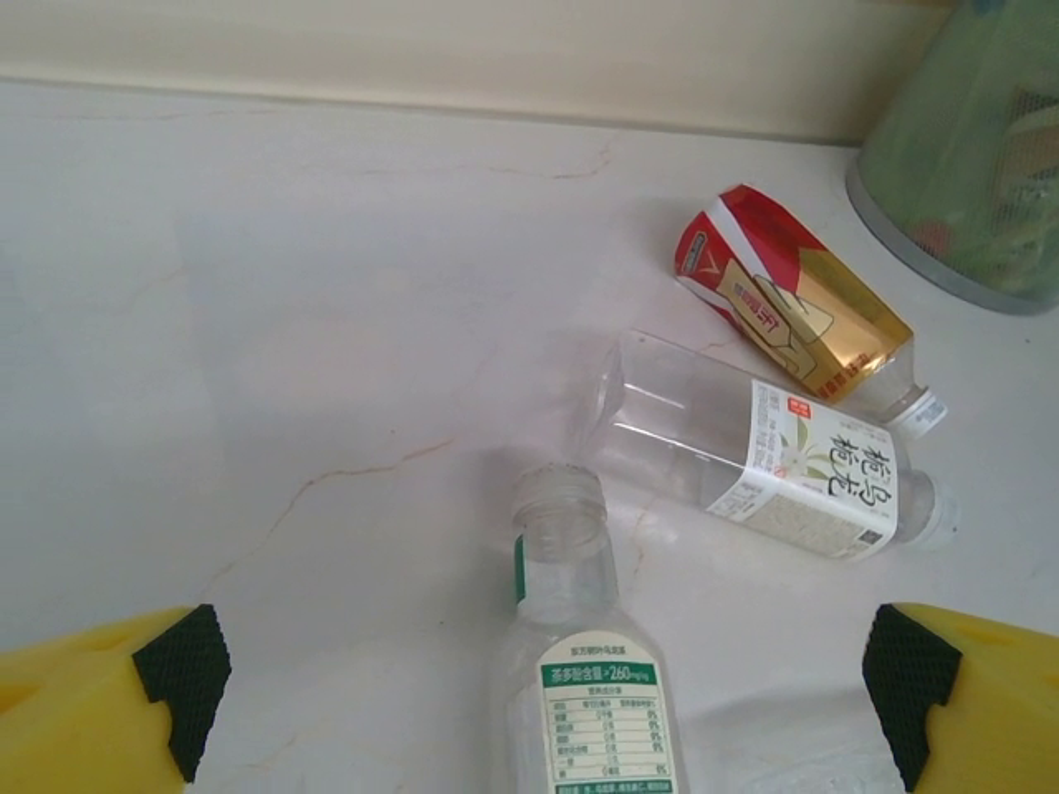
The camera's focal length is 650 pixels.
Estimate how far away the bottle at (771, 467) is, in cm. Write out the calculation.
Real size ≈ 7.0 cm
Endpoints: (749, 526), (799, 396)
Size in the image = sqrt((799 - 749)^2 + (526 - 396)^2) = 139 px
Depth = focal length * real size / size in the image = 650 * 7.0 / 139 = 32.7 cm
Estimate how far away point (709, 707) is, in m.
0.277
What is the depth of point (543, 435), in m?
0.338
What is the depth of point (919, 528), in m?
0.321
